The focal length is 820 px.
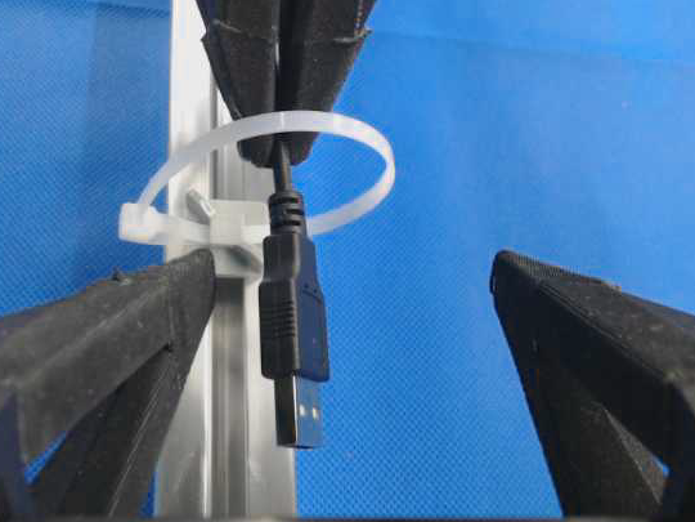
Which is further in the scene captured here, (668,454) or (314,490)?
(314,490)

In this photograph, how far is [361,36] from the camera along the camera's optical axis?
127 mm

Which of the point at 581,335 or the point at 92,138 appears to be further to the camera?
the point at 92,138

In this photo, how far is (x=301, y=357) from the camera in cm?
12.0

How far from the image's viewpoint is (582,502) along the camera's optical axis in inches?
4.68

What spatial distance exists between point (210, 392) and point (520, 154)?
0.13 metres

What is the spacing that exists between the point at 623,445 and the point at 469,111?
6.59 inches

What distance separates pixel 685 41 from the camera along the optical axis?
0.30 metres

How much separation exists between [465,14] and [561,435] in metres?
0.19

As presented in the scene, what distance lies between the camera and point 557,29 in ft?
0.95

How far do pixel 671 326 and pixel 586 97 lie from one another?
7.62 inches

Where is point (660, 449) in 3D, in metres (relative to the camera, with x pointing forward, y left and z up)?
(0.088, -0.033, -0.020)

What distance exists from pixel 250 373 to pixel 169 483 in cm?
3.1

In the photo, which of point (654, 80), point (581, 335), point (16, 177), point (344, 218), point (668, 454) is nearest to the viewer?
point (668, 454)

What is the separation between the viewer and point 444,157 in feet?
0.83

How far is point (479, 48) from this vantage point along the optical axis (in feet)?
0.91

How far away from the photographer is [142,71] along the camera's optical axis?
9.66 inches

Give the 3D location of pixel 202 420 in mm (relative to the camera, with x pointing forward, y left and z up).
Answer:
(180, 32, -35)

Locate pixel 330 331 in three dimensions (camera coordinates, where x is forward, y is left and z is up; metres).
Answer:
(0.220, 0.005, -0.019)

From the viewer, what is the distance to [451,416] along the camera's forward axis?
21.7cm

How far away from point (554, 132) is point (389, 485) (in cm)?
13.0

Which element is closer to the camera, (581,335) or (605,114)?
(581,335)

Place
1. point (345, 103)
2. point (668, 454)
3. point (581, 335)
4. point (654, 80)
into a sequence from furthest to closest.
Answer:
point (654, 80) > point (345, 103) > point (581, 335) > point (668, 454)
